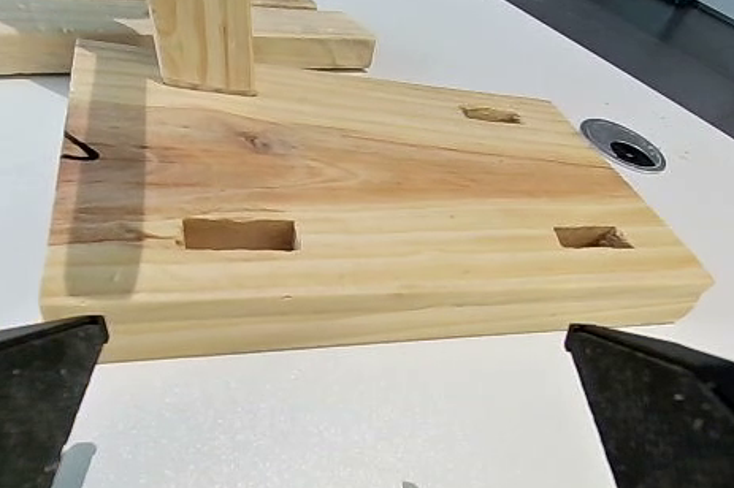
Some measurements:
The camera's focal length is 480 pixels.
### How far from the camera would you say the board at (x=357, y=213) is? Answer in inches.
Roughly 6.4 inches from the viewpoint.

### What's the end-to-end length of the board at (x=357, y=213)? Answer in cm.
23.5 centimeters end to end.

